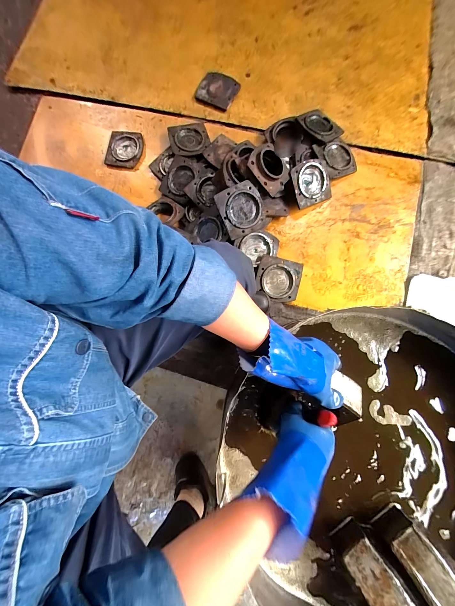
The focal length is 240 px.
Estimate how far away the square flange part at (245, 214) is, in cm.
87.5
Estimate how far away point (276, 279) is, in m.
0.87
